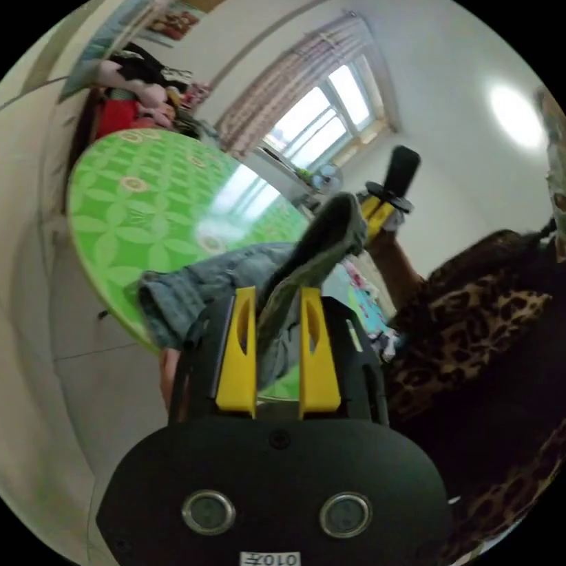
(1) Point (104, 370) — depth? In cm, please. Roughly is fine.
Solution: 63 centimetres
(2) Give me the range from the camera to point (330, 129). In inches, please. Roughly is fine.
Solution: 111 inches
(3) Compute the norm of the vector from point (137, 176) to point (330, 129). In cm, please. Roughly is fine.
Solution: 375 centimetres
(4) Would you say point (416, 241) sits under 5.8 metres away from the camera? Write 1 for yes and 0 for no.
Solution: 1
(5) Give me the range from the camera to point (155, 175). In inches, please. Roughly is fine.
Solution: 14 inches
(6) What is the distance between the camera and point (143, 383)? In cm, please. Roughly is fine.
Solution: 76 centimetres
